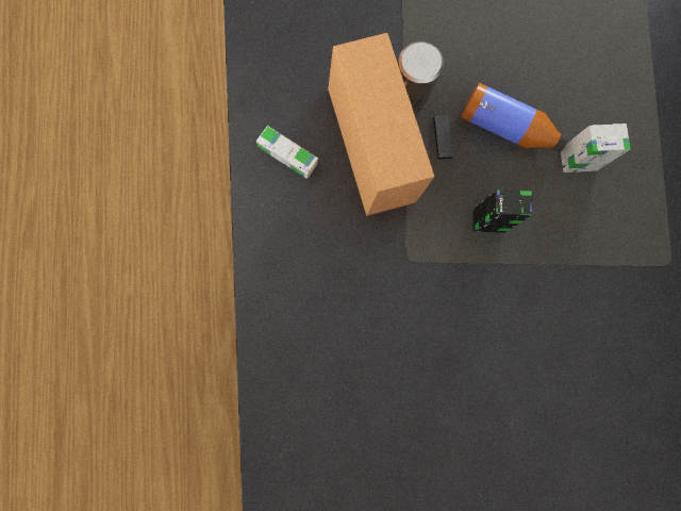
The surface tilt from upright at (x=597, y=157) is 0 degrees.
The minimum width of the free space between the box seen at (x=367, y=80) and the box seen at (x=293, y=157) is 52 mm.
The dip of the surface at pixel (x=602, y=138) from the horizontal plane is 0 degrees.
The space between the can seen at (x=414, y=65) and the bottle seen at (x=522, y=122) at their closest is 61 mm.
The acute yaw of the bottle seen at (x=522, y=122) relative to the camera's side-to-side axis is 26 degrees.
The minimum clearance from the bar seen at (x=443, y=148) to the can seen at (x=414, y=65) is 23 mm.
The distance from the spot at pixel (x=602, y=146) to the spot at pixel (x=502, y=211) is 188 mm.
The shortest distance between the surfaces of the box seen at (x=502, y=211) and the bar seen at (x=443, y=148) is 92 mm.
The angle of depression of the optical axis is 79 degrees.
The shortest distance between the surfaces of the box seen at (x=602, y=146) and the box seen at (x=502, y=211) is 119 mm.
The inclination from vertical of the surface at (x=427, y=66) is 90 degrees.
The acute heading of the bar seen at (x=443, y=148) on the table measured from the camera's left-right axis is 85 degrees.
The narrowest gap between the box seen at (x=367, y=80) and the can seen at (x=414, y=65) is 7 mm.
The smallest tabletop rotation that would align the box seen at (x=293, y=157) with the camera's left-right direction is 33 degrees.
